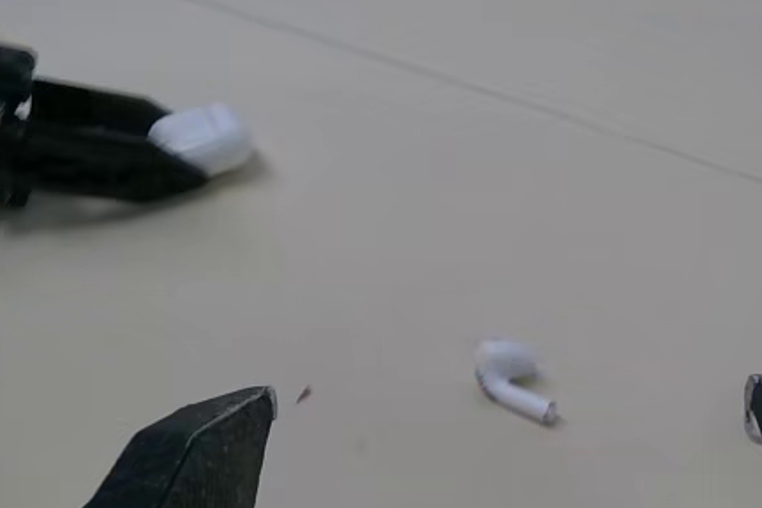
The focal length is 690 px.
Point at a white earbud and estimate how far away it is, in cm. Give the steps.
Location: (503, 360)
Edge pixels: (494, 341), (527, 417)
Size in the image = sqrt((527 - 494)^2 + (417 - 341)^2) = 83 px
Real size: about 2.5 cm
Depth = focal length * real size / size in the image = 690 * 2.5 / 83 = 20.8 cm
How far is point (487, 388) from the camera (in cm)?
20.2
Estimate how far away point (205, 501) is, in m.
0.074
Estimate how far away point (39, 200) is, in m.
0.306
